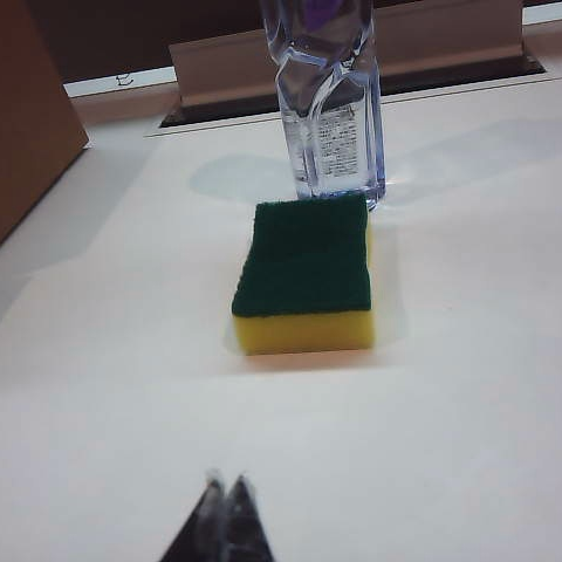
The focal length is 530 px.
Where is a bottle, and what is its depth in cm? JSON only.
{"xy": [322, 40], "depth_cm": 28.7}
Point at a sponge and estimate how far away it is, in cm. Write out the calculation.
Pixel: (301, 299)
Endpoints: (241, 278), (367, 271)
Size in pixels = sqrt((367 - 241)^2 + (278 - 271)^2) = 126 px
Actual size ≈ 6.6 cm
Depth = focal length * actual size / size in pixels = 530 * 6.6 / 126 = 27.8 cm
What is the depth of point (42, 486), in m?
0.240
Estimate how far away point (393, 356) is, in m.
0.258
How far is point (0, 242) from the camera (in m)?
0.420
